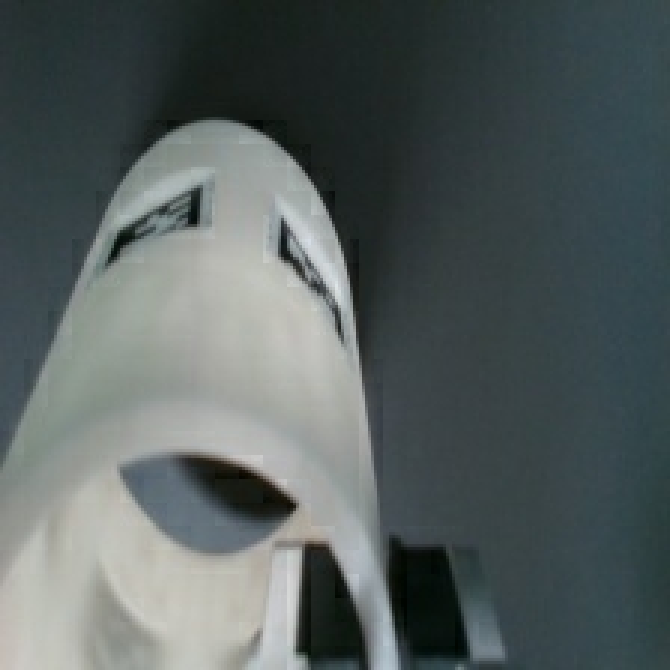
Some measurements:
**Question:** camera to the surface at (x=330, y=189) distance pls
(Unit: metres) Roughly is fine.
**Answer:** Roughly 0.16 metres.

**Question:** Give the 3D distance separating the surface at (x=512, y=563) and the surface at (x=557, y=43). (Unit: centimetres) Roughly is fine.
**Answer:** Estimated: 10 centimetres.

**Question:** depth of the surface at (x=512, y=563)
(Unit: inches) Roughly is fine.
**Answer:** It's about 7 inches away.

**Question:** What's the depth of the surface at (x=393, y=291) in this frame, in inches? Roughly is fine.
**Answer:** Somewhere near 6 inches.

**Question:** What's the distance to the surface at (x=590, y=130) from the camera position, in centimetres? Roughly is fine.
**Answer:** Approximately 15 centimetres.

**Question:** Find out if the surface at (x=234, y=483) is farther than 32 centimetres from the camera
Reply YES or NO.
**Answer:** NO.

